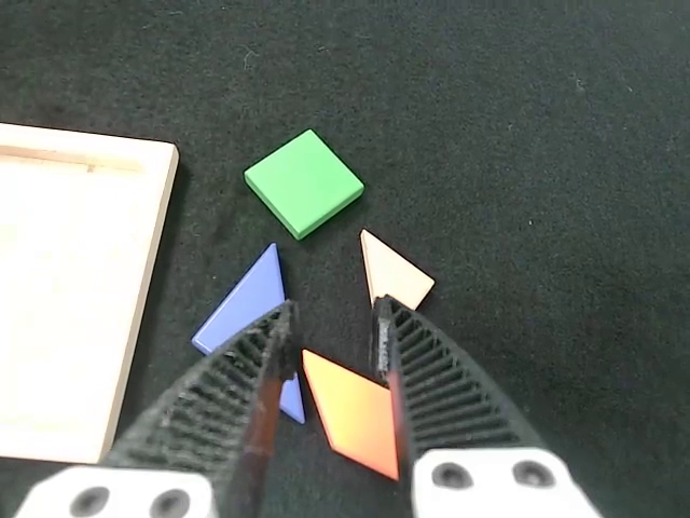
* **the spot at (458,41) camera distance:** 0.248 m
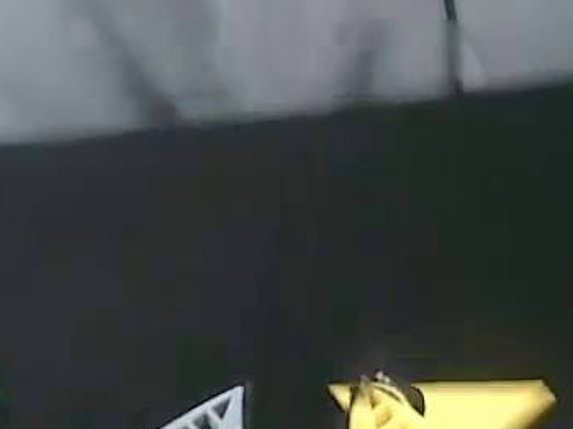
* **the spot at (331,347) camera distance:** 0.371 m
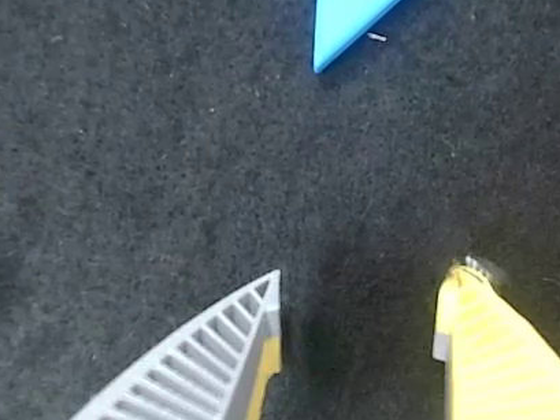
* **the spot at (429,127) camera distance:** 0.135 m
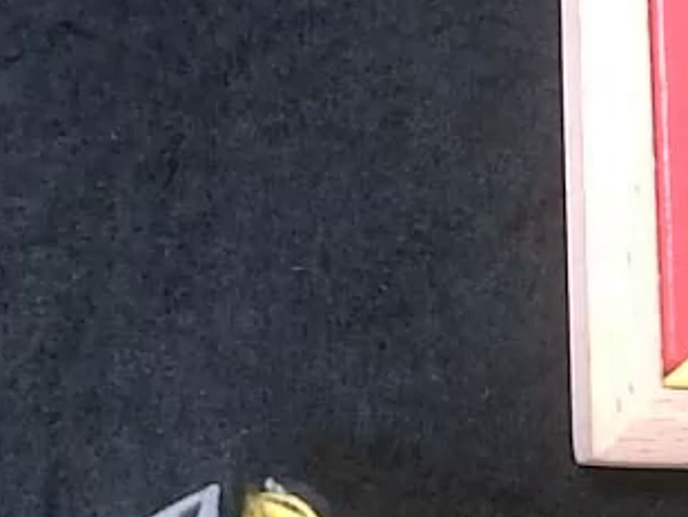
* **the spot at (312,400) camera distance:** 0.141 m
